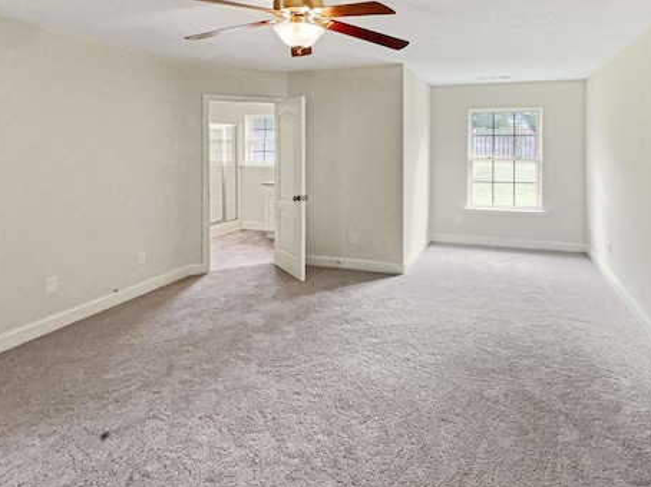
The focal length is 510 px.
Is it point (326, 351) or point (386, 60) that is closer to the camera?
point (326, 351)

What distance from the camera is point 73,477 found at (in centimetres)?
219

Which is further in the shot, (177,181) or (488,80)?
(488,80)

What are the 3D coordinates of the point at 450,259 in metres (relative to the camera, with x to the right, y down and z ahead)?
(1.64, 0.22, 6.51)

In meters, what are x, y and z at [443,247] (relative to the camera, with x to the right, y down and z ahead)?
(1.75, 0.06, 7.37)

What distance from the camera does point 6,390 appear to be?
3086mm

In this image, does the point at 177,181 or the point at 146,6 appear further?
the point at 177,181

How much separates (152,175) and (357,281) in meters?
2.34

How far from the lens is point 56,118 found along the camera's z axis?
415 centimetres

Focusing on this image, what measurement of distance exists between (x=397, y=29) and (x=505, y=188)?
162 inches

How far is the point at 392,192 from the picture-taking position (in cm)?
576

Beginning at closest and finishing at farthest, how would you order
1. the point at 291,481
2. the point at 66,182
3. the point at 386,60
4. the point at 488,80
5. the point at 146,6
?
the point at 291,481, the point at 146,6, the point at 66,182, the point at 386,60, the point at 488,80

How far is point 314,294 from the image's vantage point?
499 centimetres

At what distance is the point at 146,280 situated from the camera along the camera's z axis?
5.23m

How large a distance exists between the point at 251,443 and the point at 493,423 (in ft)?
3.98

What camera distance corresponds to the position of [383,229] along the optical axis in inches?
231

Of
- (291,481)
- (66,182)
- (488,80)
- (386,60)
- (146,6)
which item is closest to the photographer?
(291,481)

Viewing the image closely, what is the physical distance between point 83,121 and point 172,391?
102 inches

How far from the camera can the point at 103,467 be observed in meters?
2.25

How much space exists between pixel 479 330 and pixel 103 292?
3.29 metres

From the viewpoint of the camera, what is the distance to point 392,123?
5694 millimetres

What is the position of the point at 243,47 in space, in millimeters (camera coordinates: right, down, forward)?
(-718, -1731, 4657)

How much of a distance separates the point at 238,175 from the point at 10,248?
5.63m
